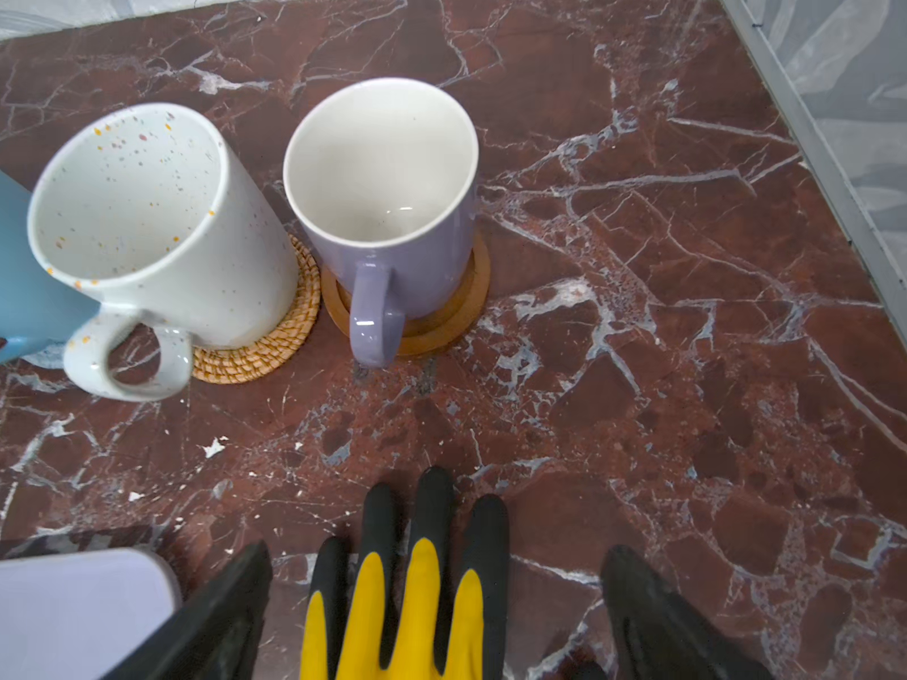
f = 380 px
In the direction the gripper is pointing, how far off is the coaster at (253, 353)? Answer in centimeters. 15.3 centimeters
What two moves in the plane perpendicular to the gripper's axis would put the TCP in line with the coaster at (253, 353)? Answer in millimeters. 108 millimeters left; 27 millimeters down
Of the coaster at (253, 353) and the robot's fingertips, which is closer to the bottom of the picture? the robot's fingertips
